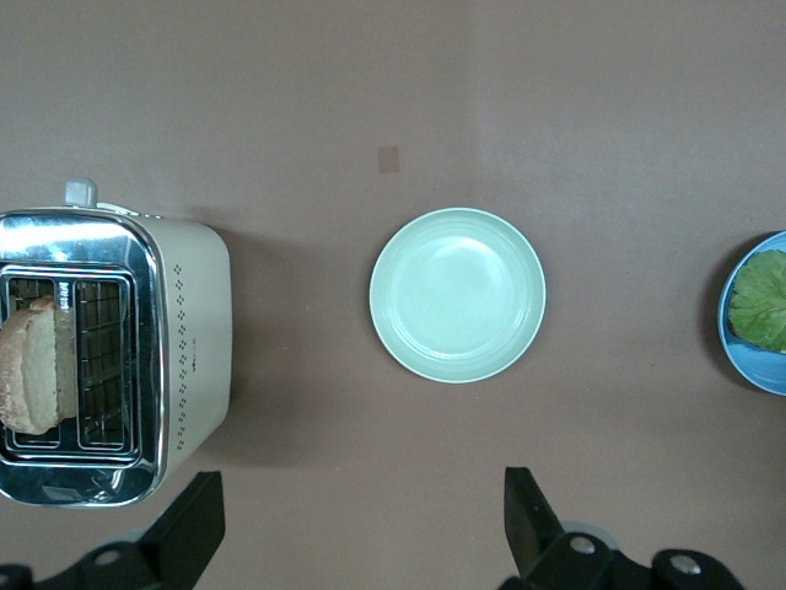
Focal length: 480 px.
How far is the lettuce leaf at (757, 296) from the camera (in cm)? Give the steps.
True size ≈ 10.3 cm
Endpoints: (757, 253), (757, 344)
Apparent size = 344 - 253 = 91 px
Distance from the camera = focal length × true size / apparent size = 480 × 10.3 / 91 = 54.3 cm
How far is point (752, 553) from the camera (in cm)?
60.2
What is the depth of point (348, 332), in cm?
56.4
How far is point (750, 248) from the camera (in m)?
0.557
